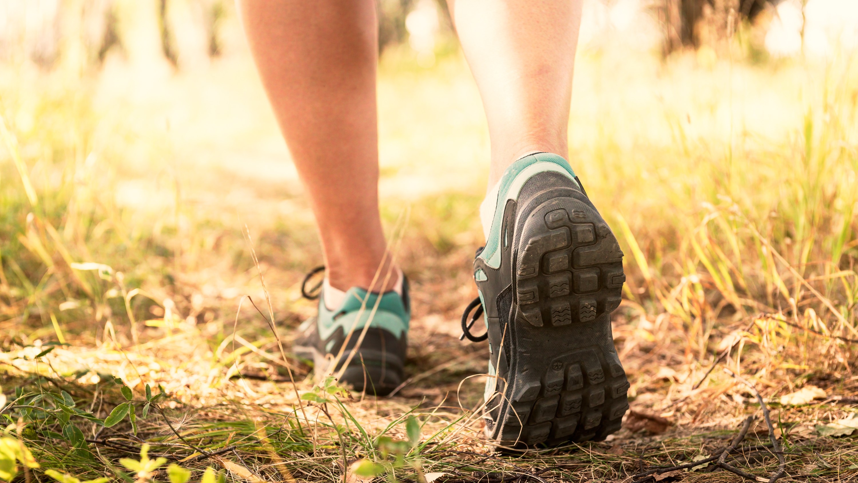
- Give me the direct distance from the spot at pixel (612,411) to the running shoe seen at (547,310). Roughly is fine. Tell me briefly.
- Around 11 cm.
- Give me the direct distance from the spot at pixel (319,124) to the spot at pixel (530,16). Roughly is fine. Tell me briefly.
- Around 25 cm.
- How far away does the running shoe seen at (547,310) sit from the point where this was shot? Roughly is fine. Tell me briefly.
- That's 58 cm.
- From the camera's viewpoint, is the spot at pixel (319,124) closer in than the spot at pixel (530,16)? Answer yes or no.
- No
